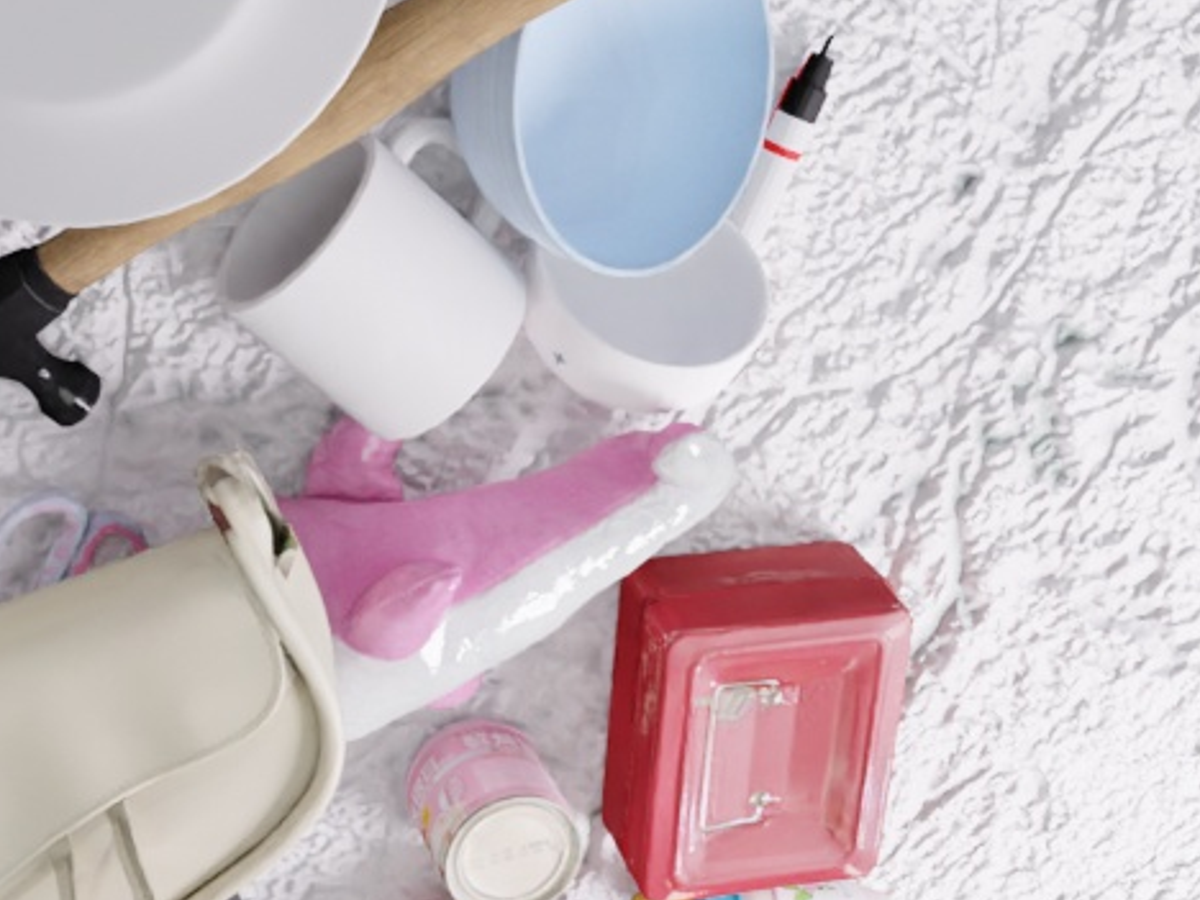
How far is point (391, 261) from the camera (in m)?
0.909
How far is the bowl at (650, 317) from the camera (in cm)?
98.8
